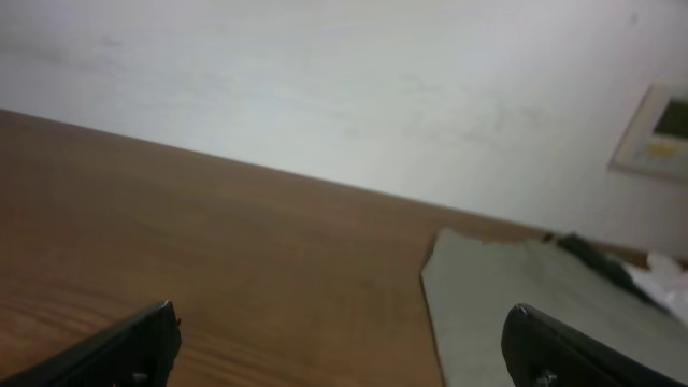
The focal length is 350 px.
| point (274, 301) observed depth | 359 millimeters. |
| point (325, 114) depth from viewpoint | 609 millimeters. |
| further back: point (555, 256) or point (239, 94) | Point (239, 94). |
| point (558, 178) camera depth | 592 millimeters. |
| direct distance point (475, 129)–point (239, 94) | 413 millimeters. |
